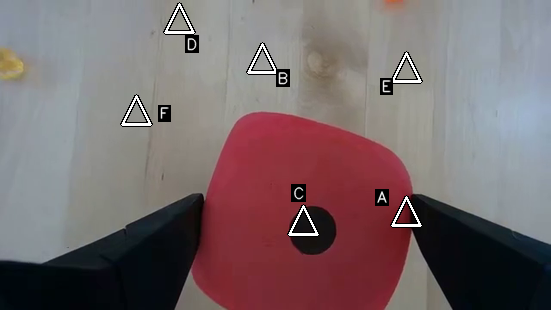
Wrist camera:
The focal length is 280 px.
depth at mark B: 167 mm
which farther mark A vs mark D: Mark D
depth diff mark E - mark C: 77 mm
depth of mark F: 159 mm
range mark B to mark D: 53 mm
